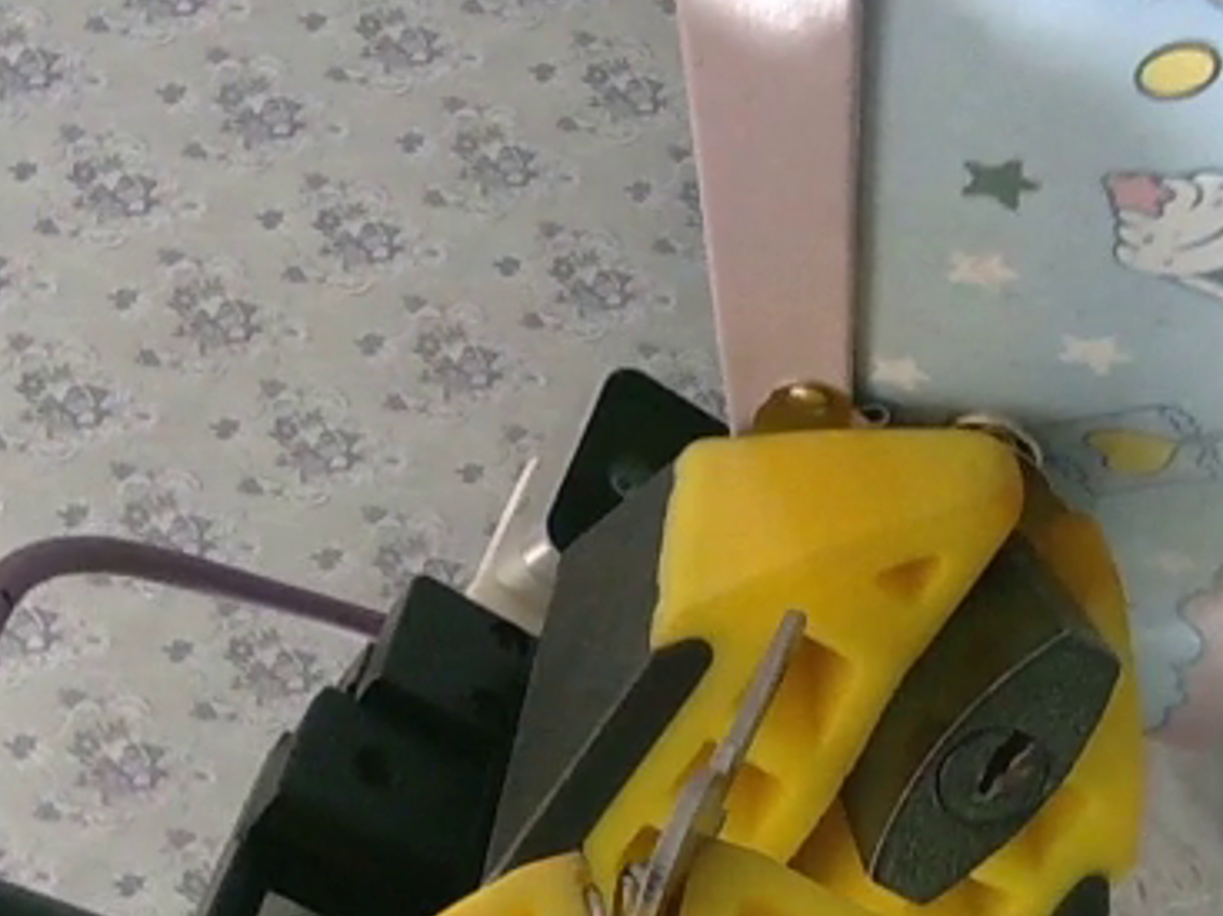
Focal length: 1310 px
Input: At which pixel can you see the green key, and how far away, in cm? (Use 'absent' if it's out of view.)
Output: absent
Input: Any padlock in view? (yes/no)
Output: Yes
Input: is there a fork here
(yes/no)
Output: No
